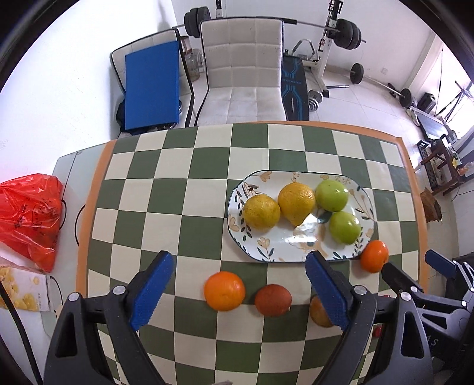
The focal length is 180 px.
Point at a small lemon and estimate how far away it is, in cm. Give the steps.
Pixel: (260, 213)
Edges: (244, 206), (279, 217)
Apparent span = √((279 − 244)² + (217 − 206)²) = 37 px
Physical span ≈ 5.6 cm
Distance from the camera = focal length × physical span / apparent span = 180 × 5.6 / 37 = 27.2 cm
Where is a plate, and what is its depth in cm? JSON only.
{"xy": [285, 242], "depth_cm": 29.2}
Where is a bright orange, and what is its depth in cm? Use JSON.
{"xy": [224, 290], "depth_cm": 23.7}
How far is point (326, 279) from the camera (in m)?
0.084
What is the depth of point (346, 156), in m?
0.351
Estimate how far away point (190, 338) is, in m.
0.248
